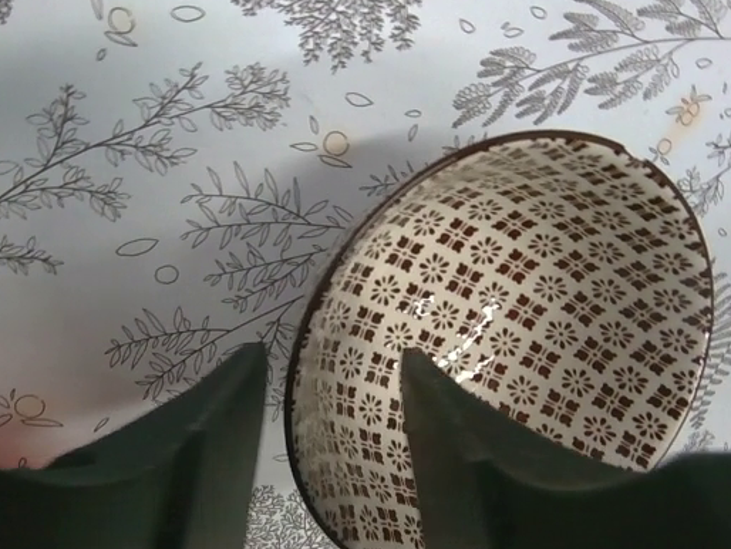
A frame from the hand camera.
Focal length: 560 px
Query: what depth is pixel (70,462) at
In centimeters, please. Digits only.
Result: 7.0
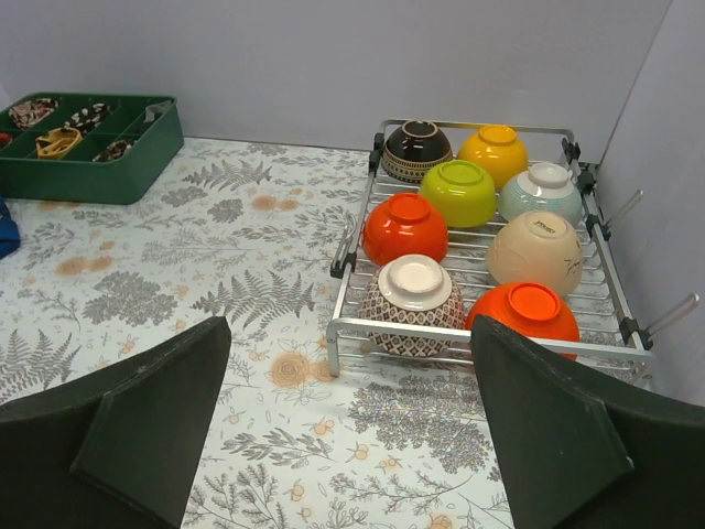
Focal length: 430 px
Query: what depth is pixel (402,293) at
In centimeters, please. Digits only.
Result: 42.1
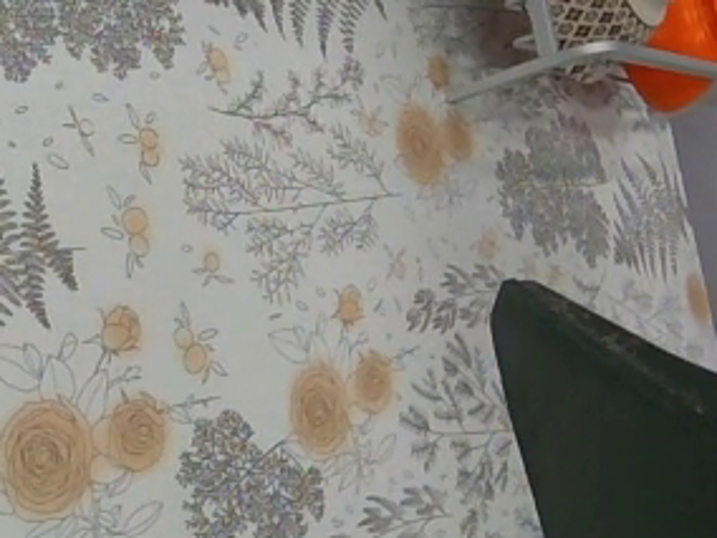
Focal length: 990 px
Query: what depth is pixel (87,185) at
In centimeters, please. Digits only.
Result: 36.9
